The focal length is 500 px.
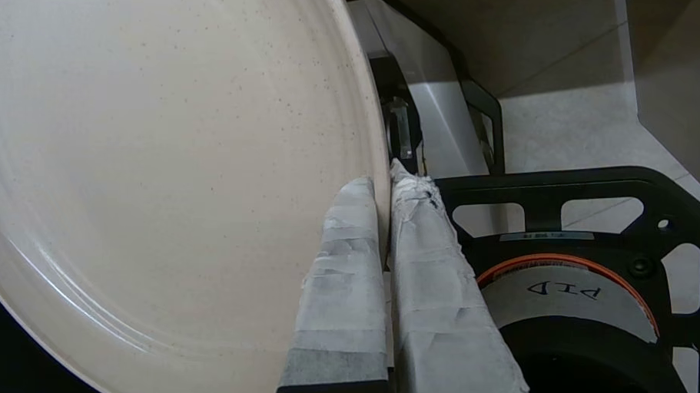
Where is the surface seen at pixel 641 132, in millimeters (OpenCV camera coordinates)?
(586, -129, 997)

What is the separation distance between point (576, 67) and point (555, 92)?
0.059 metres

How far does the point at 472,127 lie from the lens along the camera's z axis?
88.6 cm

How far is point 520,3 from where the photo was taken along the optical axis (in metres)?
0.995

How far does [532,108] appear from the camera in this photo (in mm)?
1051

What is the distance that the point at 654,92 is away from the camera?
2.652 ft

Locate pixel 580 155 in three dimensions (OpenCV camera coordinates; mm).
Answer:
(488, -86, 1049)

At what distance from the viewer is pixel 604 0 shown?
37.24 inches

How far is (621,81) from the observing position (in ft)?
3.211

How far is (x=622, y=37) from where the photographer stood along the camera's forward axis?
3.131 ft

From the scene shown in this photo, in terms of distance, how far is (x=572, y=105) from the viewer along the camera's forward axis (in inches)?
40.28

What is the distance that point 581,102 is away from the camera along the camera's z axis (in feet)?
3.332

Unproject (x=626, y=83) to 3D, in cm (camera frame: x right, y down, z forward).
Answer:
(54.3, -22.2, 97.6)
